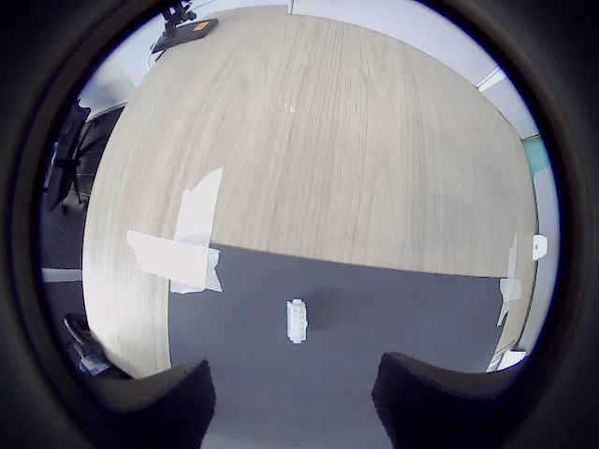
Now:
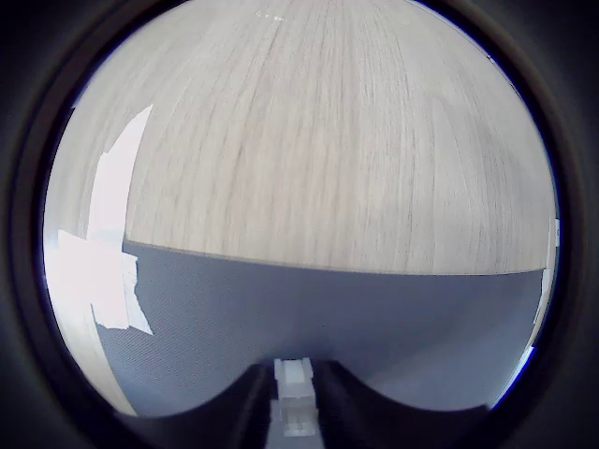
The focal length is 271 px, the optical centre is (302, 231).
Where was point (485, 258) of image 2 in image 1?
[408, 261]
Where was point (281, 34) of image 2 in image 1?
[294, 126]
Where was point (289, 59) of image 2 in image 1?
[299, 150]
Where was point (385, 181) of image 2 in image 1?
[341, 220]
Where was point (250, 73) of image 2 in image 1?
[279, 159]
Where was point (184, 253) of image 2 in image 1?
[248, 249]
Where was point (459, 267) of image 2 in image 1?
[385, 264]
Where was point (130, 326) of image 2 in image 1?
[206, 289]
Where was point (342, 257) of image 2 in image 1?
[319, 254]
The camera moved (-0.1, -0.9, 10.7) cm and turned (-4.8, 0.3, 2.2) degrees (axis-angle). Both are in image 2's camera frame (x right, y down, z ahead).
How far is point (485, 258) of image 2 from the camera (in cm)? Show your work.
In image 1: (408, 261)
Lens distortion: too large to triangulate
Depth ≈ 8.9 cm
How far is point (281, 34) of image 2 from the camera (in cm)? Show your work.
In image 1: (294, 126)
Lens distortion: too large to triangulate
Depth ≈ 8.2 cm
